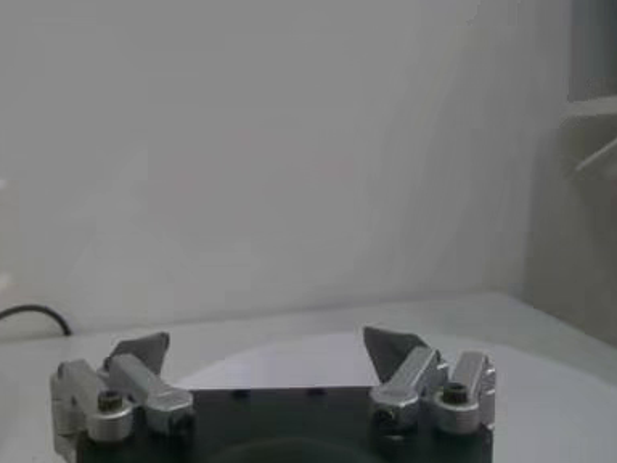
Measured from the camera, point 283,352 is 46.4 cm away.
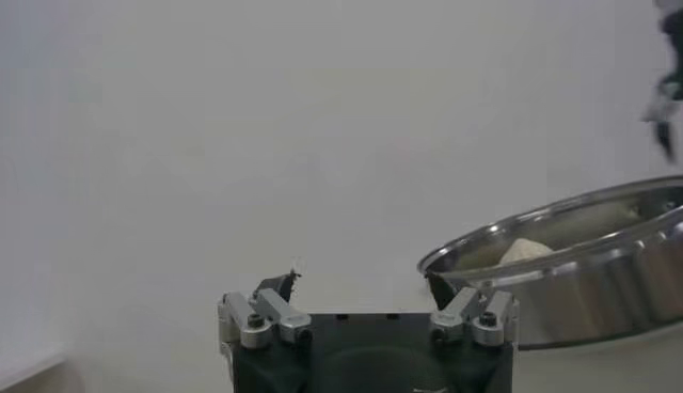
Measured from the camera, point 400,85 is 68.3 cm away.
